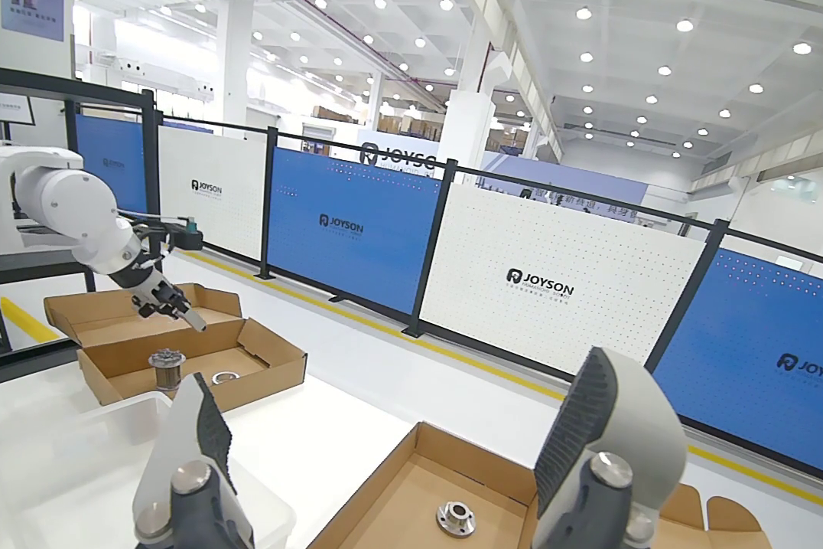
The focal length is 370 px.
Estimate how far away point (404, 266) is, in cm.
168.2
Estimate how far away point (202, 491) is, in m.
0.08
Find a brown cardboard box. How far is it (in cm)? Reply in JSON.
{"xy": [117, 344], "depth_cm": 63.3}
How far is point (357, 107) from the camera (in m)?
5.58
